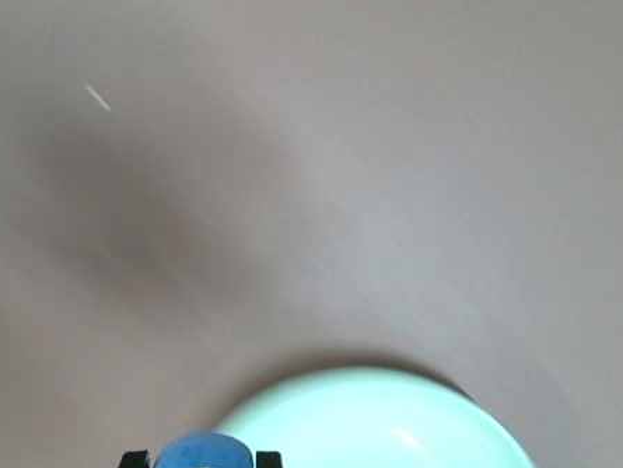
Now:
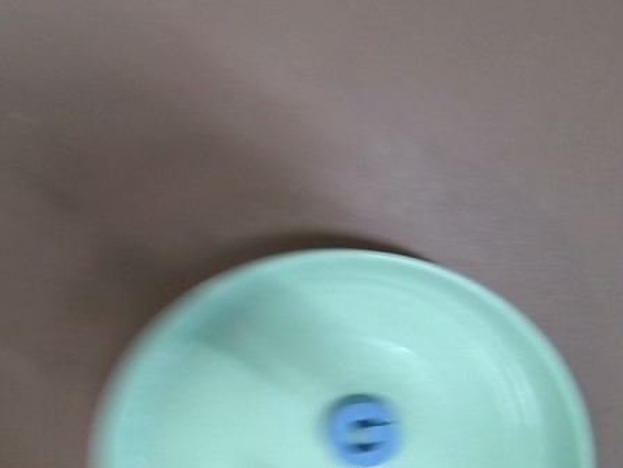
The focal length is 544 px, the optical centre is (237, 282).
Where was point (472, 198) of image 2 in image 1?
[509, 359]
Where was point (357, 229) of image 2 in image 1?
[424, 359]
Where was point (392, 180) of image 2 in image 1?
[458, 332]
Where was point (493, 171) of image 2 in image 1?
[529, 345]
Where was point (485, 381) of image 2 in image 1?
out of view
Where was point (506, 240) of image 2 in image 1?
[524, 394]
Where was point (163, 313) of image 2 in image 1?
[264, 383]
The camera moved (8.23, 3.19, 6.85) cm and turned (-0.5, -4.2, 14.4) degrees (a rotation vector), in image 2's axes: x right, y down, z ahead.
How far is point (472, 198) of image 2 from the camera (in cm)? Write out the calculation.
Same point in image 1: (509, 359)
Lens distortion: small
With the camera's turn undone = (509, 359) rotated by (0.5, 4.2, -14.4) degrees = (571, 279)
Disparity in x = 571 − 472 = 99 px
Pixels from centre = 571 − 237 = 334 px
Depth = (focal length × move right − pixels from centre × move ahead) ÷ disparity = (544 × 8.23 − 334 × 6.85) ÷ 99 = (4477.12 − 2287.9) ÷ 99 = 2189.22 ÷ 99 = 22.1 cm
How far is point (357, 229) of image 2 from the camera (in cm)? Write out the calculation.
Same point in image 1: (424, 359)
Lens distortion: small
With the camera's turn undone = (424, 359) rotated by (0.5, 4.2, -14.4) degrees = (483, 301)
Disparity in x = 483 − 357 = 126 px
Pixels from centre = 483 − 237 = 246 px
Depth = (focal length × move right − pixels from centre × move ahead) ÷ disparity = (544 × 8.23 − 246 × 6.85) ÷ 126 = (4477.12 − 1685.1) ÷ 126 = 2792.02 ÷ 126 = 22.2 cm
